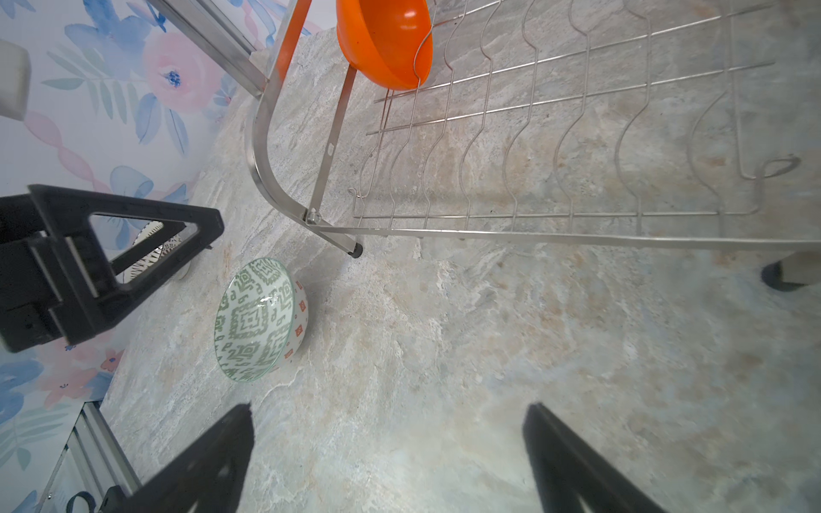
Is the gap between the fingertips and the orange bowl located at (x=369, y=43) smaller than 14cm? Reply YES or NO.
NO

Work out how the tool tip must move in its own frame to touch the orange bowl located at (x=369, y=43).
1.2cm to the left, then 12.6cm up, then 20.9cm forward

